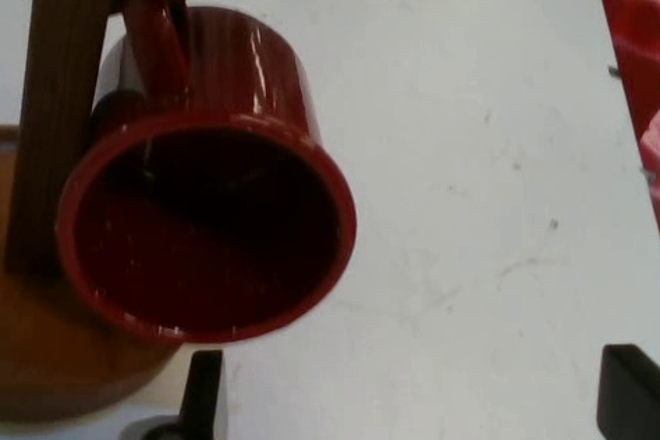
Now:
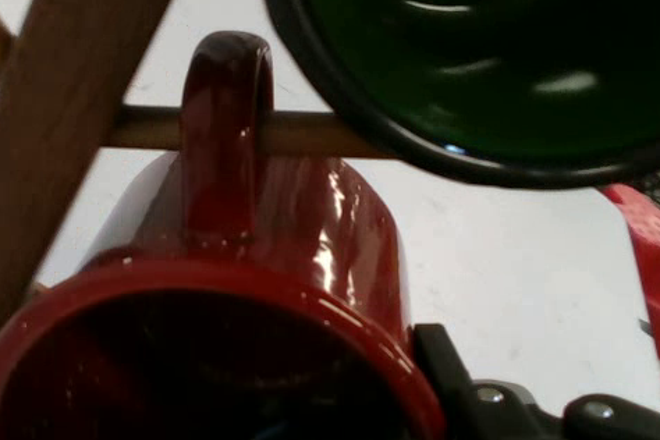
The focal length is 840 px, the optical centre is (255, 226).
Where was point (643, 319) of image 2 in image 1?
[613, 66]
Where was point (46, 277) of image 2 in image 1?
hidden
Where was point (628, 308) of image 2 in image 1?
[599, 60]
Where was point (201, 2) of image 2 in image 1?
out of view
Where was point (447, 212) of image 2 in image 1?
[421, 14]
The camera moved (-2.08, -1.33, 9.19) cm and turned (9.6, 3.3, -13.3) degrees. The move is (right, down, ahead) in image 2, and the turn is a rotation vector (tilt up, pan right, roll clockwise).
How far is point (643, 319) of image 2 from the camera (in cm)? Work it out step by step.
In image 1: (613, 66)
Lens distortion: small
With the camera's turn undone = (613, 66) rotated by (-9.6, -3.3, 13.3) degrees = (565, 287)
Shift in x = 565 − 643 = -78 px
Pixels from centre = 565 − 255 = 310 px
Depth = (focal length × move right − pixels from centre × move ahead) ÷ shift = (840 × (-2.08) − 310 × 9.19) ÷ (-78) = (-1747.2 − 2848.9) ÷ (-78) = -4596.1 ÷ (-78) = 58.9 cm
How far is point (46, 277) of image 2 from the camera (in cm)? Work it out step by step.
In image 1: hidden, so can't triangulate
Depth by eye ≈ 34.0 cm
